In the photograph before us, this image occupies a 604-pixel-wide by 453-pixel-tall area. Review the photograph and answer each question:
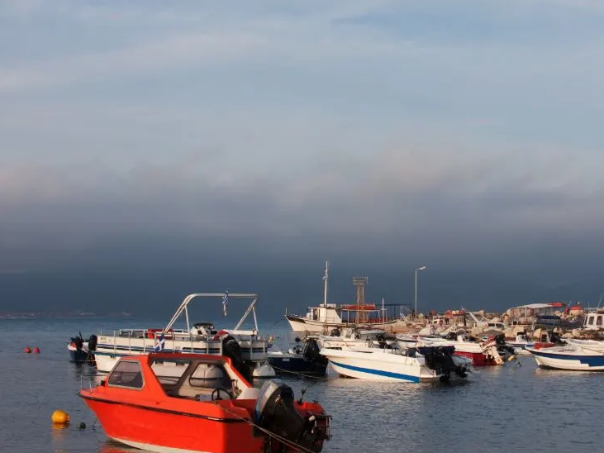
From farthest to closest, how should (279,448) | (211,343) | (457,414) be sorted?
(211,343), (457,414), (279,448)

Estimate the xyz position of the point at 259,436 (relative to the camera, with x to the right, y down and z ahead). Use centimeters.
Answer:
(-121, 607, 2974)

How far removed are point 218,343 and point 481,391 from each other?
626 inches

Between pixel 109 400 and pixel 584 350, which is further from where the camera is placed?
pixel 584 350

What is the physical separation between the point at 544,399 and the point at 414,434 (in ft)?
57.1

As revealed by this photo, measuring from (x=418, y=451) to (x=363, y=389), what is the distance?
22.9 m

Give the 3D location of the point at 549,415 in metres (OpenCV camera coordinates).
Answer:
(11.69, 8.94, 47.98)

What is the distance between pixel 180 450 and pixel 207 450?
1422mm

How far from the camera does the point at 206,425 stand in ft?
97.3

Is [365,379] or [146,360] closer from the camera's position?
[146,360]

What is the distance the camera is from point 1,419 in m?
44.5

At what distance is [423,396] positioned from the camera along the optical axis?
55670 mm

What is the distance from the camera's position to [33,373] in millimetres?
75509

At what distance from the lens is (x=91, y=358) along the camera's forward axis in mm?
79836

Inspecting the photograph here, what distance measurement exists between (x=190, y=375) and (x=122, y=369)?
9.24ft

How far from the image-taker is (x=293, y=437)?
2986 centimetres

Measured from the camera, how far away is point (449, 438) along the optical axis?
39.8 m

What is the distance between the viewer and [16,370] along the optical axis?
78.9 meters

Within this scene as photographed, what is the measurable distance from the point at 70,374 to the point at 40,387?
11.1m

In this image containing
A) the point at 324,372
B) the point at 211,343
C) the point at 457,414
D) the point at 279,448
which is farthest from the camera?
the point at 324,372

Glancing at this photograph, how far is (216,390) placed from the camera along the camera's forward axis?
1210 inches

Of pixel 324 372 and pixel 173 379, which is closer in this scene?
pixel 173 379

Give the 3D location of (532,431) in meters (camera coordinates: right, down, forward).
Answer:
(9.55, 8.48, 42.07)
